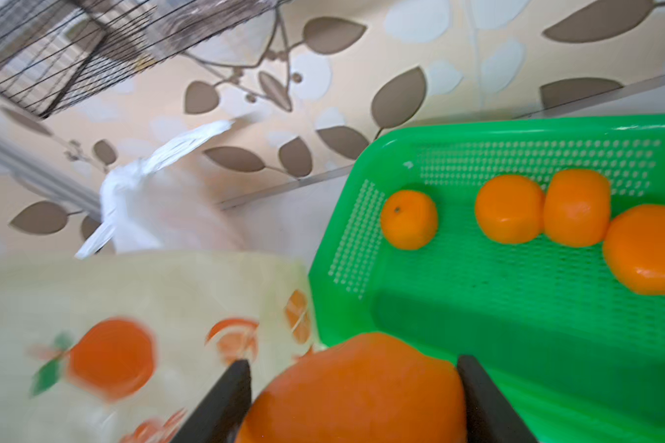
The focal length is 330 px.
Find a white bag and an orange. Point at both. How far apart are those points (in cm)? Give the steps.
White bag: at (159, 213), depth ≈ 48.1 cm
Orange: at (356, 422), depth ≈ 7.5 cm
Offset across the image ≈ 27.5 cm
Depth offset = 48.1 − 7.5 = 40.6 cm
Total distance = √(offset across the image² + depth offset²) = √(27.5² + 40.6²) = 49.0 cm
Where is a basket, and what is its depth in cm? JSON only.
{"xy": [659, 385], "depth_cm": 27.0}
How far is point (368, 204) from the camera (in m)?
0.450
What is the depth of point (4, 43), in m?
0.470
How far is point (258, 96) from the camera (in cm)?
51.8
